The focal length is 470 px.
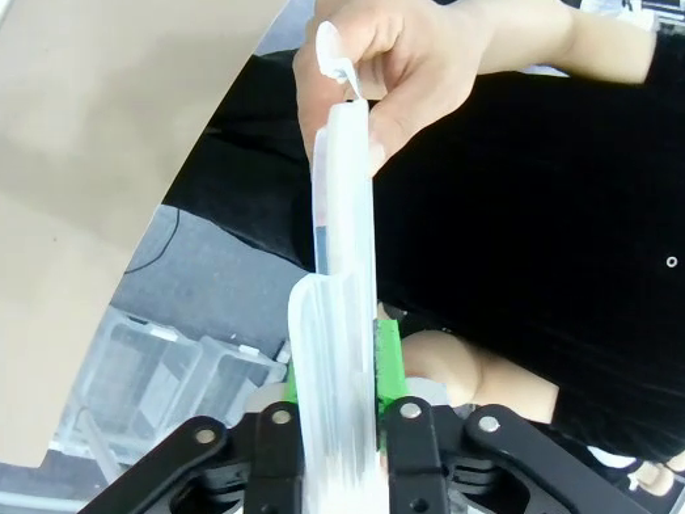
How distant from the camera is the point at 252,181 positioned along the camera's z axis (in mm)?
656

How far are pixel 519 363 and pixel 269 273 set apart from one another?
157.5 centimetres

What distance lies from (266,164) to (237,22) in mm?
207

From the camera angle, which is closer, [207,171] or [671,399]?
[671,399]

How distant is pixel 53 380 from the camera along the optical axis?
1.596 feet

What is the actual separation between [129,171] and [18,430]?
35.1 cm

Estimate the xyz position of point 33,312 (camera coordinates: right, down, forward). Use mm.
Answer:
(-342, 63, 448)

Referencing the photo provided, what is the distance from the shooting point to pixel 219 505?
10.0cm

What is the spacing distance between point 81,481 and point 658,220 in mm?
1941

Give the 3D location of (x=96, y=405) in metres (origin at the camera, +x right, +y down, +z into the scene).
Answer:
(-0.871, 0.531, 1.477)

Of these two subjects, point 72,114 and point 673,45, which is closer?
point 673,45

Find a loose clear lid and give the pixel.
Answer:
(345, 223)

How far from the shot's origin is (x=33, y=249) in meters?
0.43

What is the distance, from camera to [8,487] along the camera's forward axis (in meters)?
1.27

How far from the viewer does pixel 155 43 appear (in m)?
0.45

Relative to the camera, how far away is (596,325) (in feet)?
1.19

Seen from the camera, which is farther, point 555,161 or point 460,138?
point 460,138

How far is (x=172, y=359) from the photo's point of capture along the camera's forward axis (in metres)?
1.64
